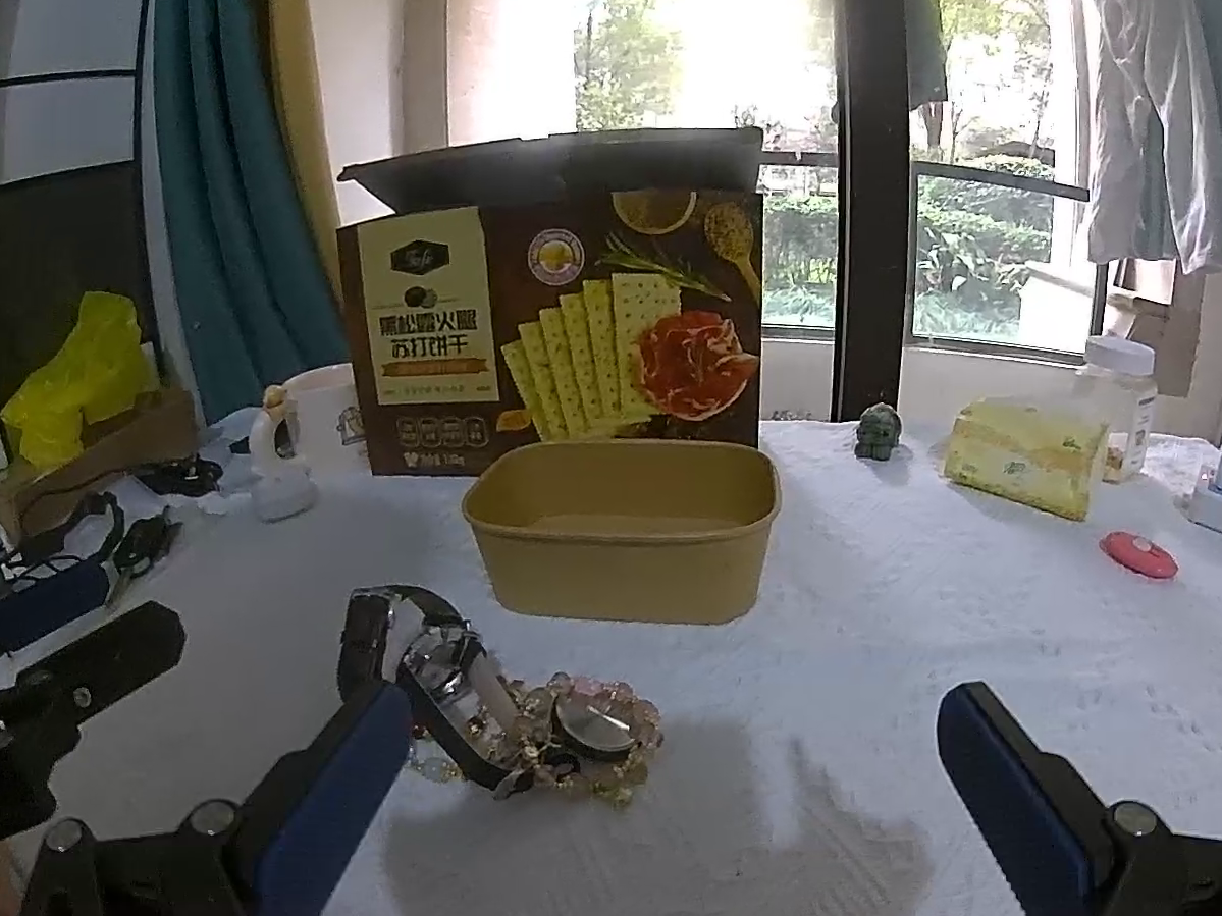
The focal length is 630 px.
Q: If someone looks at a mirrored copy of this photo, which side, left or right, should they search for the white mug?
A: Right
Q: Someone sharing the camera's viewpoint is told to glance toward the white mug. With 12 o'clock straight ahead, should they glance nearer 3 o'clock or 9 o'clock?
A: 9 o'clock
